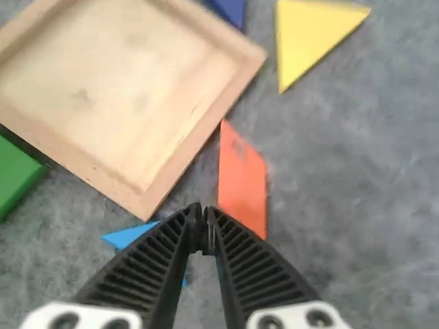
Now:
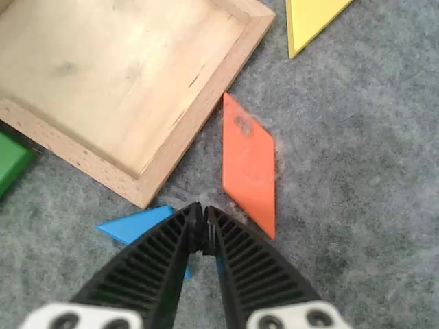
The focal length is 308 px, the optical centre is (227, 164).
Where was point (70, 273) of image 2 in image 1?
[73, 280]
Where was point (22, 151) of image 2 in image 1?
[36, 166]
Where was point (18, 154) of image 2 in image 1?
[32, 169]
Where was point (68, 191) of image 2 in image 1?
[76, 204]
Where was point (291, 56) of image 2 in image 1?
[280, 91]
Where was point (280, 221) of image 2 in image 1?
[271, 236]
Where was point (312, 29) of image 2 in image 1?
[298, 68]
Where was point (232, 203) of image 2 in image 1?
hidden
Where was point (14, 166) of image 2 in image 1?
[29, 178]
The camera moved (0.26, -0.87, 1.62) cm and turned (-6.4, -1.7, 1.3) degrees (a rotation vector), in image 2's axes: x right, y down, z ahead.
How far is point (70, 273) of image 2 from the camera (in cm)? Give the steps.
In image 1: (73, 280)
Lens distortion: small
With the camera's turn undone = (73, 280) rotated by (6.4, 1.7, -1.3) degrees = (92, 244)
Disparity in y = 244 − 273 = -29 px
Pixels from centre = 244 − 164 = 80 px
Depth = (focal length × move down − pixels from centre × move ahead) ÷ disparity = (308 × (-0.87) − 80 × 1.62) ÷ (-29) = (-267.96 − 129.6) ÷ (-29) = -397.56 ÷ (-29) = 13.7 cm
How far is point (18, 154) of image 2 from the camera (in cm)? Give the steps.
In image 1: (32, 169)
Lens distortion: small
With the camera's turn undone = (32, 169) rotated by (6.4, 1.7, -1.3) degrees = (44, 139)
Disparity in x = 44 − 18 = 26 px
Pixels from centre = 44 − 227 = -183 px
Depth = (focal length × move right − pixels from centre × move ahead) ÷ disparity = (308 × 0.26 − (-183) × 1.62) ÷ 26 = (80.08 − (-296.46)) ÷ 26 = 376.54 ÷ 26 = 14.5 cm
